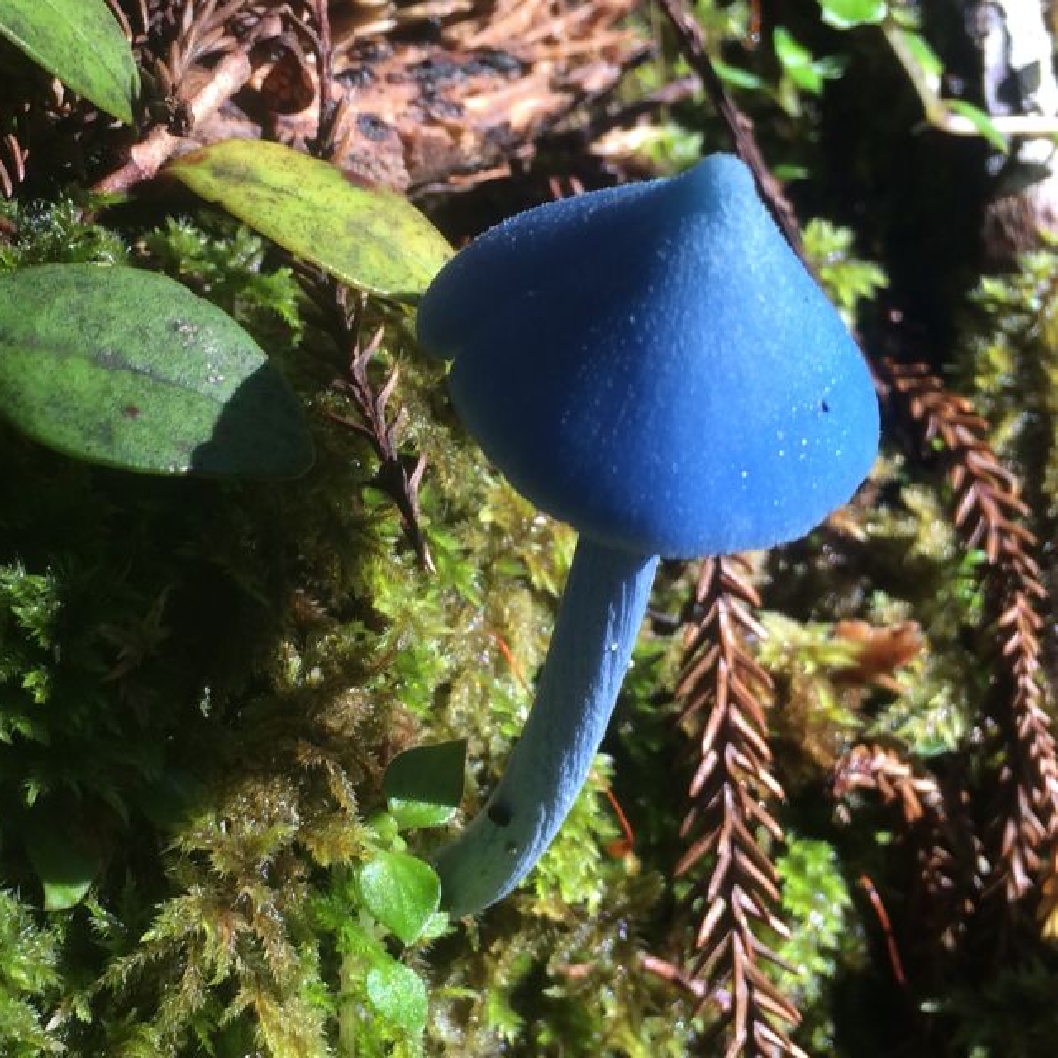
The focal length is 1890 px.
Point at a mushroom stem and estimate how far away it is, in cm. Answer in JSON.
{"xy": [554, 728], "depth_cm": 15.0}
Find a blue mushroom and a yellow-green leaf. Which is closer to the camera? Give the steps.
Blue mushroom: pixel (635, 433), depth ≈ 12.7 cm
Yellow-green leaf: pixel (319, 215), depth ≈ 16.1 cm
Compare the depths: 12.7 < 16.1
Closer: blue mushroom
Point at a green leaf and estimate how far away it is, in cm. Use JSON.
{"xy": [123, 374], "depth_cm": 14.2}
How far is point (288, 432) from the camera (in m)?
0.144
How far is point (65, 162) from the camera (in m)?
0.165
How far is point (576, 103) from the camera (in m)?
0.215
